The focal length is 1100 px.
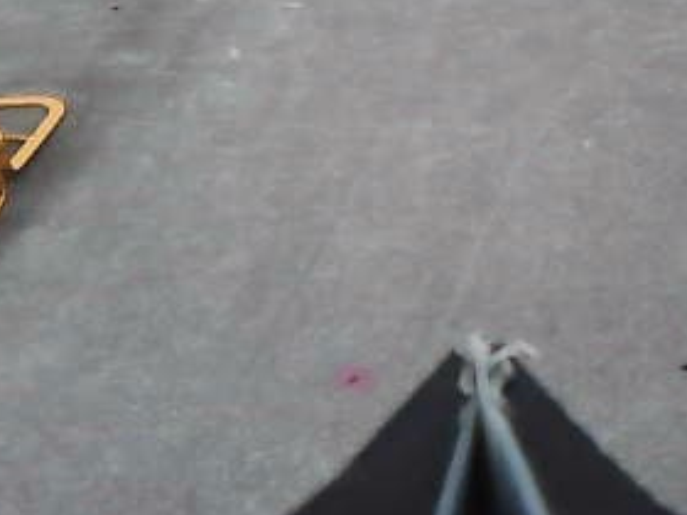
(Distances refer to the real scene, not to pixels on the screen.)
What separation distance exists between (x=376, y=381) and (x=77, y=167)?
0.158m

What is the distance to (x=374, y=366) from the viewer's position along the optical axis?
0.985ft

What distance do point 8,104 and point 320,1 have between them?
133 millimetres

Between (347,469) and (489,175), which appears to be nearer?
(347,469)

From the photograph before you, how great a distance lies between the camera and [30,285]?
1.150 feet

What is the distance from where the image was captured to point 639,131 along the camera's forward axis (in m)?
0.369

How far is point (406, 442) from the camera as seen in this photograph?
0.104m

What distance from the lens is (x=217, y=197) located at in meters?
0.374

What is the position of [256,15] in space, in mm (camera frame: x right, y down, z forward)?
(-37, -104, 477)

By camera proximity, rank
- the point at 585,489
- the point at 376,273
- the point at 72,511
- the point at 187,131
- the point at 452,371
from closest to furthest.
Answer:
the point at 585,489, the point at 452,371, the point at 72,511, the point at 376,273, the point at 187,131

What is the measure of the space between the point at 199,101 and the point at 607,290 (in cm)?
18.6

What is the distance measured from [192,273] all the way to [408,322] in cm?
7.2

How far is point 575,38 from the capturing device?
0.425 meters

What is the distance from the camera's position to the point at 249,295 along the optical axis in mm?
331

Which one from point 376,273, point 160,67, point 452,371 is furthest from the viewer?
point 160,67

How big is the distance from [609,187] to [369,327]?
9.4 cm

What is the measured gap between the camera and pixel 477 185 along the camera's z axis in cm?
35.8

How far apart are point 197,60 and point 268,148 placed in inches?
3.12

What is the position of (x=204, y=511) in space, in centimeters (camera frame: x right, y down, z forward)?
(-3.2, 5.9, 27.2)

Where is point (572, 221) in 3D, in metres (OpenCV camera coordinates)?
(0.070, -0.011, 0.336)

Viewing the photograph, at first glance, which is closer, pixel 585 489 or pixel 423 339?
pixel 585 489

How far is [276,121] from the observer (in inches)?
15.98

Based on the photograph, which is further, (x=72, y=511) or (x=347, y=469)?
(x=72, y=511)
